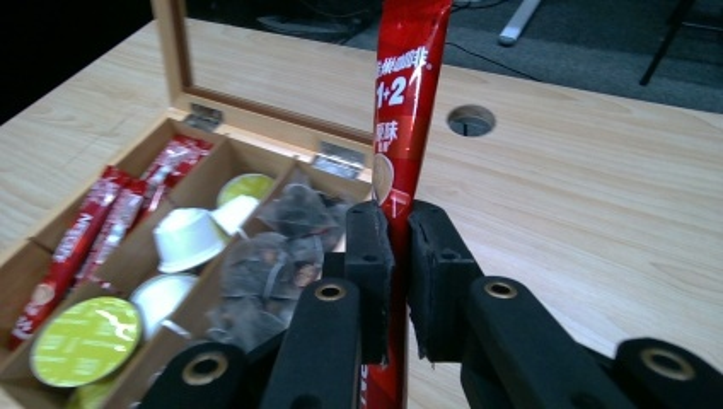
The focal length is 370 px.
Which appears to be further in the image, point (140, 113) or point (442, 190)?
point (140, 113)

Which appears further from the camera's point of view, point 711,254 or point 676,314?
point 711,254

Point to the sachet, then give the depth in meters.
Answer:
(408, 109), 0.088 meters

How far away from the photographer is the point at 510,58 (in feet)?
4.88

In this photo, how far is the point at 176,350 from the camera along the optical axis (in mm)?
218

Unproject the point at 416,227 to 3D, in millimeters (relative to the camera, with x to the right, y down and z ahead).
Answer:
(13, 6, 89)

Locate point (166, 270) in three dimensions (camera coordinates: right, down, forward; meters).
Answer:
(-0.133, 0.045, 0.252)

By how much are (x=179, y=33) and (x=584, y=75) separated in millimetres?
1495

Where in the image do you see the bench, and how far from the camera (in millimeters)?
(597, 186), 320 millimeters

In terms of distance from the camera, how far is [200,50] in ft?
1.74

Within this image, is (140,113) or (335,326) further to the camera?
(140,113)

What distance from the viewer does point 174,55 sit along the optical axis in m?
0.31

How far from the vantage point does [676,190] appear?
30.9cm

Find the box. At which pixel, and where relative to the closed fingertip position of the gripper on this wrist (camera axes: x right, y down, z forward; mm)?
[171,77], offset (-173, -117, 208)

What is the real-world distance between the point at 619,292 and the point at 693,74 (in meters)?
1.54

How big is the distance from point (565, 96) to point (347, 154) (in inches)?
10.55

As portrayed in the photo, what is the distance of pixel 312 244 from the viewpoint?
25.0 centimetres

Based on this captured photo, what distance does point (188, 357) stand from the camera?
58 millimetres

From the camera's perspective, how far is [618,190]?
0.32 metres

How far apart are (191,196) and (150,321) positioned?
0.10 metres
